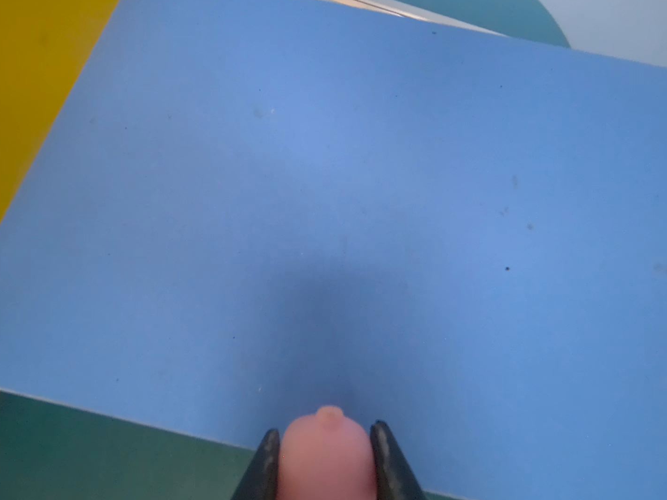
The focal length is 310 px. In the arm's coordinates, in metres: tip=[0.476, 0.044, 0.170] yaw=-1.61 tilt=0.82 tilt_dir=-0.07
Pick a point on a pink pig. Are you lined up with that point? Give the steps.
Pink pig: at (326, 469)
Where the gripper would land if it went straight down: (320, 441)
Error right in the picture: about 0.001 m
Error up in the picture: about -0.003 m
Picture right, in the arm's axes = (cos(yaw), sin(yaw)) = (cos(-1.61), sin(-1.61)) = (-0.039, -0.999)
Picture up, in the arm's axes = (-sin(yaw), cos(yaw)) = (0.999, -0.039)
Move = error right * picture right + error up * picture up = 0.001 * (-0.039, -0.999) + (-0.003) * (0.999, -0.039) = (-0.003, -0.001) m
Target = tip + move = (0.476, 0.044) + (-0.003, -0.001) = (0.473, 0.043) m
Distance to move = sqrt((-0.003)^2 + (-0.001)^2) = 0.003 m
Lined up (within 0.02 m)? 0.003 < 0.02, so yes
